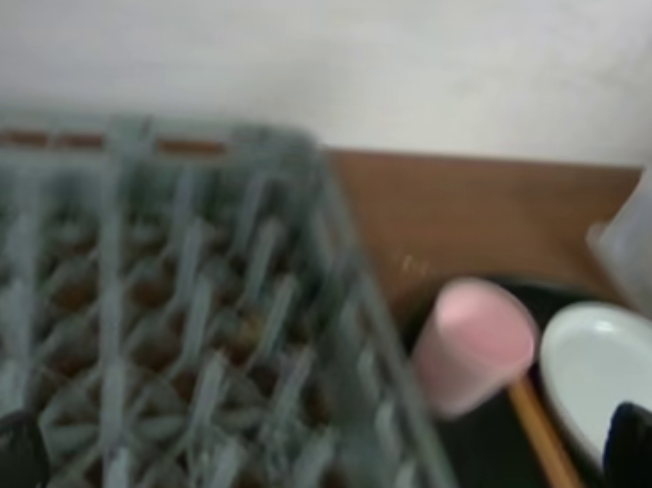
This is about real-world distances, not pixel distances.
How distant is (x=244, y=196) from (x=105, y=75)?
0.557ft

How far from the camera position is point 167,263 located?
471 millimetres

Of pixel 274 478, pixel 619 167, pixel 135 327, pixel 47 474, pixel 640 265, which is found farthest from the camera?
pixel 619 167

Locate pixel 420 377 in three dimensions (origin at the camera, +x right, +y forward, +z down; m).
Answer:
(0.070, 0.432, 0.099)

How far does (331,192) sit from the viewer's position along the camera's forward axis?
451mm

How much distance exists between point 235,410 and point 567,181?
56.1 centimetres

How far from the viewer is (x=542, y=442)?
45.3 cm

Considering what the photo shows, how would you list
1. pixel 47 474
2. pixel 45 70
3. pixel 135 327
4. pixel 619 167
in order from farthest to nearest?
pixel 619 167 → pixel 45 70 → pixel 135 327 → pixel 47 474

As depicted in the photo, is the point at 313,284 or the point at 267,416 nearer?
the point at 267,416

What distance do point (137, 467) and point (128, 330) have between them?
0.335 ft

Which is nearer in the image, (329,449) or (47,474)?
(47,474)

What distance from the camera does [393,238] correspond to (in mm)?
581

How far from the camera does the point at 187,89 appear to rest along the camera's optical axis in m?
0.55

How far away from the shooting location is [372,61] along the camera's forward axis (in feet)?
1.92

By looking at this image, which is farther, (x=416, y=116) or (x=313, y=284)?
(x=416, y=116)

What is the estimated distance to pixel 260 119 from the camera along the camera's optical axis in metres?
0.60

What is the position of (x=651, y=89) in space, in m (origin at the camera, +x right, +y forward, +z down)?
(0.414, 0.724, -0.197)

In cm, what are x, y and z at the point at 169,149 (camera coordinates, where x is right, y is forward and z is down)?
(-13.1, 48.3, -7.9)

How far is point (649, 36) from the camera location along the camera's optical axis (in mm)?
657

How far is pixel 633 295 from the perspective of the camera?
625 mm

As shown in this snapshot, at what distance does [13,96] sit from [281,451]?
0.39 m

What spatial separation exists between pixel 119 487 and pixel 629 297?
542mm

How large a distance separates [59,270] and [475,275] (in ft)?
1.24
